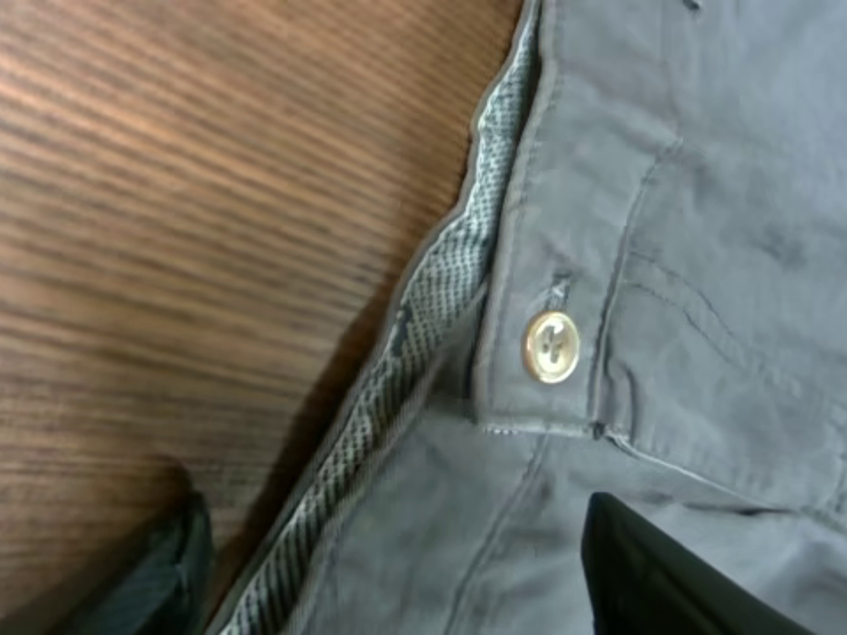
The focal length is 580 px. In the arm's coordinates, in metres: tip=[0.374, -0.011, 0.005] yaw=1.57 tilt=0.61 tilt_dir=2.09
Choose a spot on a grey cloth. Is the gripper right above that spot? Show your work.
Grey cloth: pixel (731, 214)
Where the gripper would land: (345, 477)
Error right in the image: about 0.127 m
Error up in the image: about 0.053 m
Image right, in the arm's axes = (cos(yaw), sin(yaw)) = (cos(1.57), sin(1.57)) = (0.001, 1.000)
Image up, in the arm's axes = (-sin(yaw), cos(yaw)) = (-1.000, 0.001)
Move = error right * image right + error up * image up = 0.127 * (0.001, 1.000) + 0.053 * (-1.000, 0.001) = (-0.053, 0.127) m
New position = tip + move = (0.374, -0.011) + (-0.053, 0.127) = (0.321, 0.116) m
Distance to move = sqrt((-0.053)^2 + 0.127^2) = 0.138 m
Lined up (within 0.02 m)? 0.138 >= 0.02, so no
